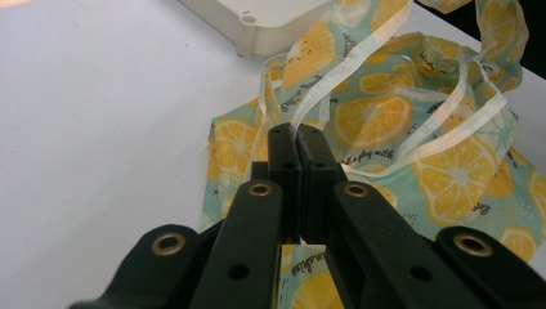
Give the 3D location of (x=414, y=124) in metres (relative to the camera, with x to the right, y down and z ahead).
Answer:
(0.089, -0.019, 0.176)

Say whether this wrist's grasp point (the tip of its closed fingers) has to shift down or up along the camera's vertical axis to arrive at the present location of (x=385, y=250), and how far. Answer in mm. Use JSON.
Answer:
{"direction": "down", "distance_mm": 24}

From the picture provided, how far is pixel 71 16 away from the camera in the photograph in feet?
0.88

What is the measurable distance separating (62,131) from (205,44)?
0.15 m

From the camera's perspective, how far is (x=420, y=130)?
16.6 cm

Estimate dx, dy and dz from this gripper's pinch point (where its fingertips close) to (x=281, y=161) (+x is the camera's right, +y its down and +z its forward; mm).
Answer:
(-2, 7, -18)

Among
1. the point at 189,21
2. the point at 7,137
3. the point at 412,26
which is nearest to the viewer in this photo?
the point at 7,137

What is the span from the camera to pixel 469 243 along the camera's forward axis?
0.06m

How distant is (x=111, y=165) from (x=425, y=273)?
0.20 metres

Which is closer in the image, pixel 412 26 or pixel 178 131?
pixel 178 131

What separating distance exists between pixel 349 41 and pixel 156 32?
0.695ft

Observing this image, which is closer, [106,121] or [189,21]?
[106,121]

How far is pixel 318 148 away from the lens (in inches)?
3.79

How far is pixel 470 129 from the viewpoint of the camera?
5.81 inches

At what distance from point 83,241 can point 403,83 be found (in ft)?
0.77

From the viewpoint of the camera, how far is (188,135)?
0.731ft

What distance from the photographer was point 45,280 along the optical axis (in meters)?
0.15

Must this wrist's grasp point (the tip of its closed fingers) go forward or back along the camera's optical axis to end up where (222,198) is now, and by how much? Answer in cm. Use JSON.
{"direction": "forward", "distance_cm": 6.9}

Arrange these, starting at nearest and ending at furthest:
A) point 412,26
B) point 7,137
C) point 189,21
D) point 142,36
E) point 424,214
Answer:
point 424,214, point 7,137, point 142,36, point 189,21, point 412,26

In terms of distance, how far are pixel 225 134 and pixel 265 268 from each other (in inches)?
5.67

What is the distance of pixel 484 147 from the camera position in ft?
0.50

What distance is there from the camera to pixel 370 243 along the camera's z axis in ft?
0.19

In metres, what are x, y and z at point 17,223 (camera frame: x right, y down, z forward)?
(-0.152, 0.041, 0.165)

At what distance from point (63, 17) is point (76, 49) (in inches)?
1.95

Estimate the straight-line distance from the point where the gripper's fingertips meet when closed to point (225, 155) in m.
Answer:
0.08

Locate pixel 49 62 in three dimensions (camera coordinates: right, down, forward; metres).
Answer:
(-0.189, -0.078, 0.234)

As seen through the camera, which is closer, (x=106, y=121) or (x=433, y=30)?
(x=106, y=121)
